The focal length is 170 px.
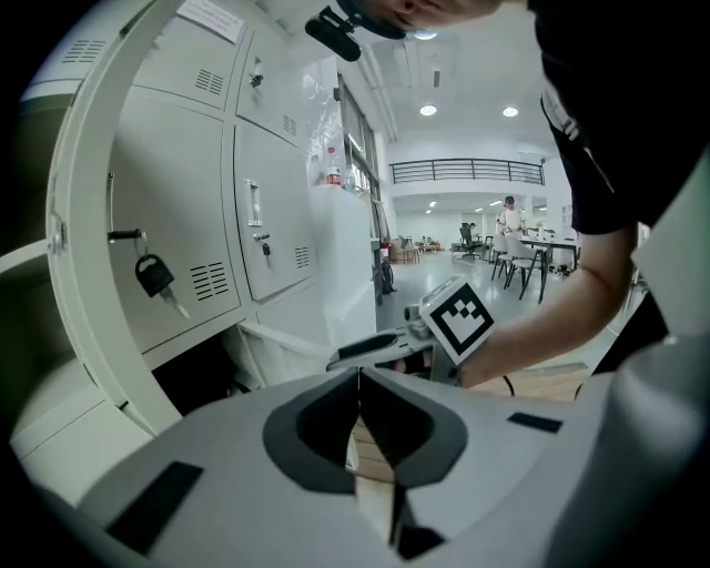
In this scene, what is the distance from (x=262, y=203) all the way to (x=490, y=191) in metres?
7.398

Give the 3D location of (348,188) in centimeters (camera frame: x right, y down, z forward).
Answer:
(-3.8, -54.0, 87.4)

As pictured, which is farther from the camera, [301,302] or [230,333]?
[301,302]

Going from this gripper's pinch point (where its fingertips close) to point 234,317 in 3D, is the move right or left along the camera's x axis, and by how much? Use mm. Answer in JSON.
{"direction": "left", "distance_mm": 270}

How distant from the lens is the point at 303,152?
510 mm

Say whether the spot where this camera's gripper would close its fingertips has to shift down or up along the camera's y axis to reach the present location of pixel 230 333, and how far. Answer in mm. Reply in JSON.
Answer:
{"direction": "down", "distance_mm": 68}

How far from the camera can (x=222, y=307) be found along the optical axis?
286 millimetres

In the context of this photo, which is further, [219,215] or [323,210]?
[323,210]

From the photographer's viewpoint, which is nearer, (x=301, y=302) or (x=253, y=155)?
(x=253, y=155)

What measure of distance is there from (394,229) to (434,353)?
581.7 cm

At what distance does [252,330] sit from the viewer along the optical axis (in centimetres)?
30.1

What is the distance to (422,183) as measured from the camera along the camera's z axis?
17.744 ft

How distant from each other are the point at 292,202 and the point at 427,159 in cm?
700.3

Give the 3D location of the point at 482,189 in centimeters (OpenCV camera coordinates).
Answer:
(462.0, -343.0, 476.3)

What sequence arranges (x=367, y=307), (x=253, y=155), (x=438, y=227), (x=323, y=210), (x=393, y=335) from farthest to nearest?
(x=438, y=227) → (x=367, y=307) → (x=323, y=210) → (x=253, y=155) → (x=393, y=335)

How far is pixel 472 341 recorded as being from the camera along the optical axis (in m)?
0.137

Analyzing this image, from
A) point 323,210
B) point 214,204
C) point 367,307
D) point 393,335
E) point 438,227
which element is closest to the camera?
point 393,335

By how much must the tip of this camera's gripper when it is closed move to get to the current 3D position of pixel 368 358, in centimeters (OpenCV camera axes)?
(0.6, 2.9, 6.0)

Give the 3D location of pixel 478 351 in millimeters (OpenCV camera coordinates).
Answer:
(135, 75, 151)

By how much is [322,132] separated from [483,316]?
0.993m

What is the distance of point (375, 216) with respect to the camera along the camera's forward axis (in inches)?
94.78

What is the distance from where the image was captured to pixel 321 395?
0.065 meters

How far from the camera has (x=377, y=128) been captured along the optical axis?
193.43 inches

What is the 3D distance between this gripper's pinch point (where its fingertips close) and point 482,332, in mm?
118

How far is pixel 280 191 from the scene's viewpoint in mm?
424

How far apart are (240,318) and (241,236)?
184mm

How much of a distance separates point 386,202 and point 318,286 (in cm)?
584.7
